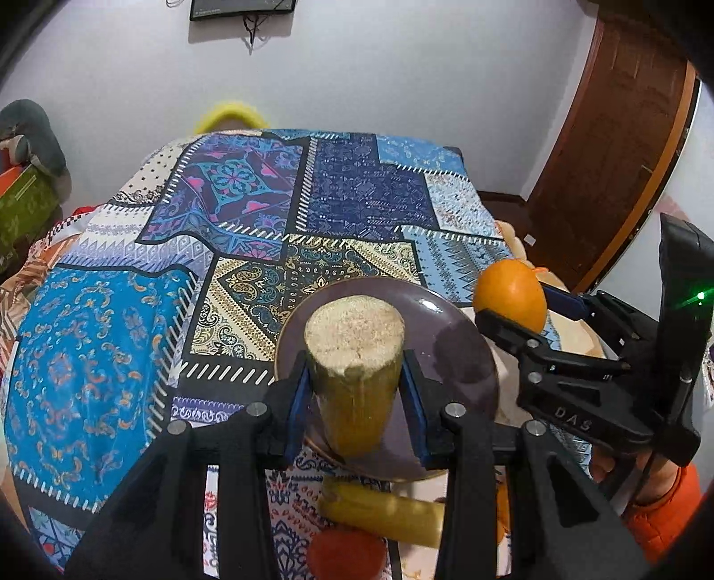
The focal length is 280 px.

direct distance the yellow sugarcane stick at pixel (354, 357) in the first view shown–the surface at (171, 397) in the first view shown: 17.2 cm
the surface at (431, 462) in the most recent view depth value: 6.2 cm
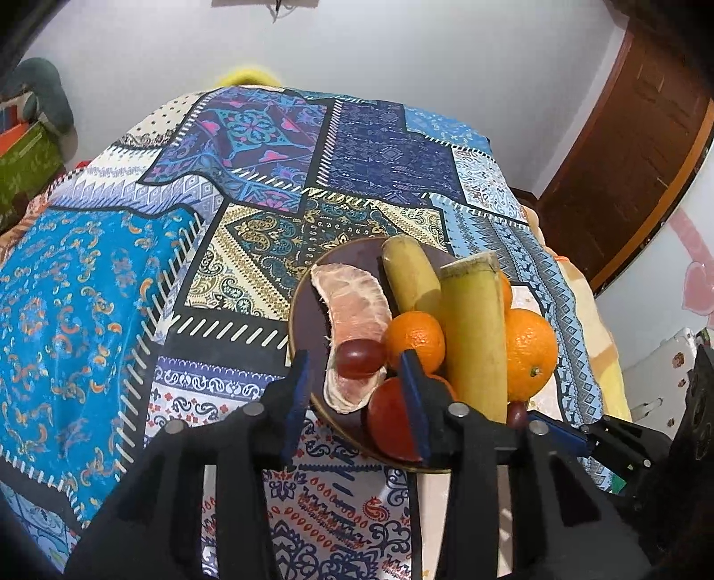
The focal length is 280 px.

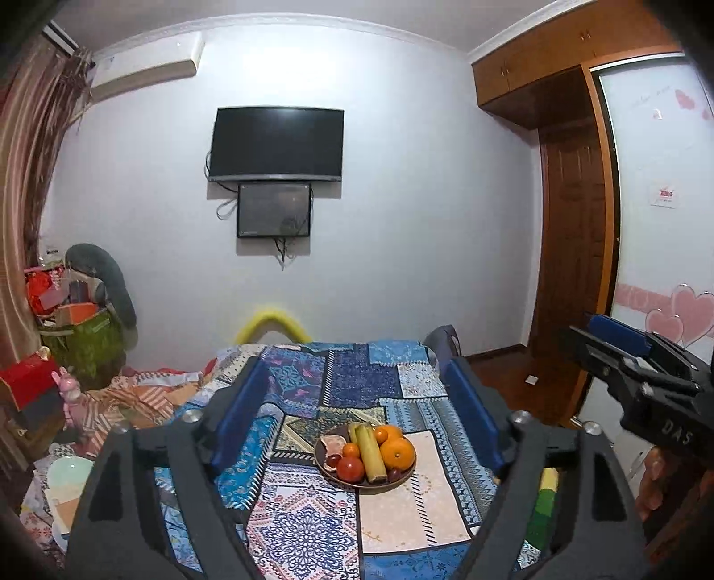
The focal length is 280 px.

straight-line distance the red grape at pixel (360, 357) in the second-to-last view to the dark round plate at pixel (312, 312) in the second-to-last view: 4.8 cm
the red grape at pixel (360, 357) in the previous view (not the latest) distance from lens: 13.8 cm
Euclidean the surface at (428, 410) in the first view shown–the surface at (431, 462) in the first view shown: 1.8 cm
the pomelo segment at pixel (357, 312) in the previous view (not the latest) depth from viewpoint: 16.8 cm
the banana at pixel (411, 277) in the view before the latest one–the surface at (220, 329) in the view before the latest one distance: 13.4 cm
